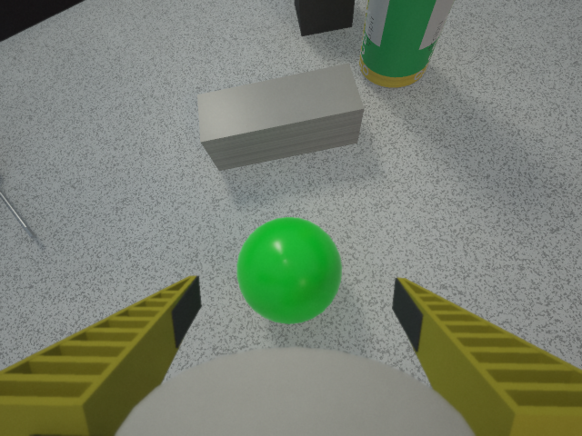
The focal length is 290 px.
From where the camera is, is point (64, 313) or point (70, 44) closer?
point (64, 313)

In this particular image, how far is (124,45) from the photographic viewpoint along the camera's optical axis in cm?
27.9

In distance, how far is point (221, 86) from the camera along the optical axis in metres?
0.248

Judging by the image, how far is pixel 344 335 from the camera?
16.9 centimetres

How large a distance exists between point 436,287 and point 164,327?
15.2 centimetres

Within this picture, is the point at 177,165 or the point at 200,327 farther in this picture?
the point at 177,165

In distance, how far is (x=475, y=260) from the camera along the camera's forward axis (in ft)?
0.580

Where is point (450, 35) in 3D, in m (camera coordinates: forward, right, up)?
(0.243, 0.135, 0.154)

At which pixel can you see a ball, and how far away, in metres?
(289, 270), 0.129 metres

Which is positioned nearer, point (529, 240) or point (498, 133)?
point (529, 240)

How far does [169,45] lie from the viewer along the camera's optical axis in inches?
10.72

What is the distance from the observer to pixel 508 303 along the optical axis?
16.7 cm

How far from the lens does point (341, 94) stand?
0.611 ft

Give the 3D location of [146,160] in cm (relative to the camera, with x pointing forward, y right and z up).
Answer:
(22.8, -11.4, 4.6)

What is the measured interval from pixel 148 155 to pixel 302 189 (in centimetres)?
12.7

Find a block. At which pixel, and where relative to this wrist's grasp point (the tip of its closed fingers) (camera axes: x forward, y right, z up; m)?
(280, 117), offset (0.063, -0.009, 0.096)

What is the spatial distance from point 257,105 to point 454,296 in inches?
6.70

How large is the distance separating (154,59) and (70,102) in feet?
0.274

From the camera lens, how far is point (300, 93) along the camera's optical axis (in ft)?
0.623
